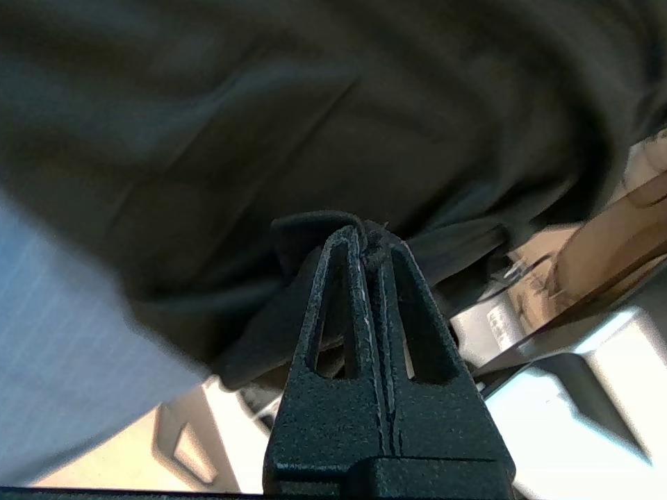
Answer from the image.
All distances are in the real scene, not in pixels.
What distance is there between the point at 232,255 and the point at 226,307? 0.024 m
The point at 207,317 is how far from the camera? 0.200 m
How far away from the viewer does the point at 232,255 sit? 0.201 m
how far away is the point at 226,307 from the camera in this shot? 0.202 m
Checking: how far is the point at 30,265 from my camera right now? 0.164 m
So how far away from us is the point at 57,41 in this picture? 0.130 m
